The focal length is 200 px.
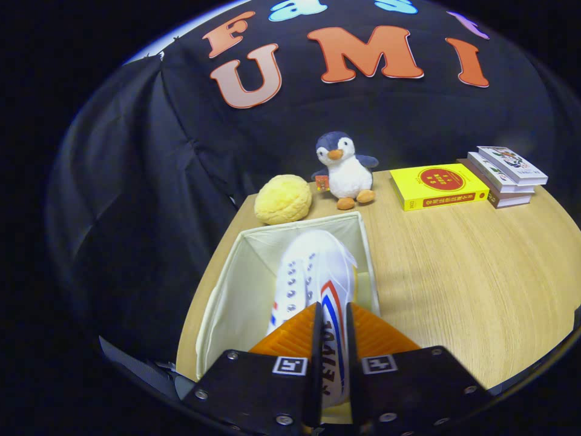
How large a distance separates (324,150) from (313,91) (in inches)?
13.92

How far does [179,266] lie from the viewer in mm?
937

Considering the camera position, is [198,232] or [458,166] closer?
[458,166]

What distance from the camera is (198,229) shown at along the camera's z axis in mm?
966

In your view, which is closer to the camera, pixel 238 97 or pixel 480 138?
pixel 480 138

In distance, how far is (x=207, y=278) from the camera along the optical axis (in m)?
0.52

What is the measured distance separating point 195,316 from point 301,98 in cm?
86.6

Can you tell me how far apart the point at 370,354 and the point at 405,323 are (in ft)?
0.78

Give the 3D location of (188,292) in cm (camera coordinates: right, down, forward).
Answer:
(-61.2, 46.9, 96.4)

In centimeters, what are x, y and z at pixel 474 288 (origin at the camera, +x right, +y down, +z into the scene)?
(30.5, 13.9, 20.7)

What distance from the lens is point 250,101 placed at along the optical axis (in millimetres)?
686

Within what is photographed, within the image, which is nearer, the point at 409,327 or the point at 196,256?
the point at 409,327

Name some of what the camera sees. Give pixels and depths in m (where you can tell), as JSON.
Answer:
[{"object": "open storage box", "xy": [228, 285], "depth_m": 0.248}, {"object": "yellow plush ball", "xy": [283, 198], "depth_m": 0.508}, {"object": "yellow book", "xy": [439, 186], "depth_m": 0.412}, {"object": "penguin toy", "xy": [345, 169], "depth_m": 0.493}, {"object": "white shoe", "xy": [315, 275]}]

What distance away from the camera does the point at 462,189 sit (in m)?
0.37

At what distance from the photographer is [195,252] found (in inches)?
39.09

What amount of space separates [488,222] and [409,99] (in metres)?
0.54

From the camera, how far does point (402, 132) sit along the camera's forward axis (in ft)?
1.92

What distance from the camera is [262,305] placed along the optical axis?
30.0 cm
